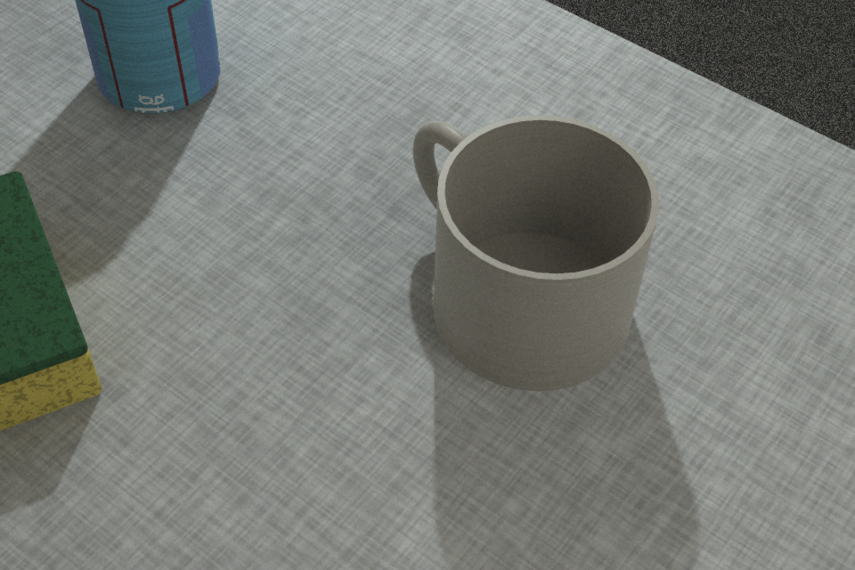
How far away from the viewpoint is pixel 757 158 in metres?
0.630

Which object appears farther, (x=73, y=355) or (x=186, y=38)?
(x=186, y=38)

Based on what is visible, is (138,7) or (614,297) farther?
(138,7)

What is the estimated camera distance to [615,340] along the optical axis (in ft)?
1.758

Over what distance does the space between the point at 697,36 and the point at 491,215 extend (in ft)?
5.329

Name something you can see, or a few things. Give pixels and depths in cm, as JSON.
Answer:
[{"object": "mug", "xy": [537, 224], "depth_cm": 58.6}]

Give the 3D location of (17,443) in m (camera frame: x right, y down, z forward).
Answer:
(-0.173, 0.067, 0.520)

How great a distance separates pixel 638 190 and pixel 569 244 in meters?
0.070

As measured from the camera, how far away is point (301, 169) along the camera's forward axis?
62.0 cm

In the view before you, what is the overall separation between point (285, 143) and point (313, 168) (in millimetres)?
23

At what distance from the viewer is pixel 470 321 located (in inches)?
20.48

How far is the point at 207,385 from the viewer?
0.539 m

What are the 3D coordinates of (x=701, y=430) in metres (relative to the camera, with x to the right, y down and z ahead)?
(0.118, 0.063, 0.529)

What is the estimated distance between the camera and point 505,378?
21.11 inches

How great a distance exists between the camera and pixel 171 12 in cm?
59.1

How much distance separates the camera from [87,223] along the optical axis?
0.596 m

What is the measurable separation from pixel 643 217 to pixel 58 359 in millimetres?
250

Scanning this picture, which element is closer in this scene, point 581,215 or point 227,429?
point 227,429
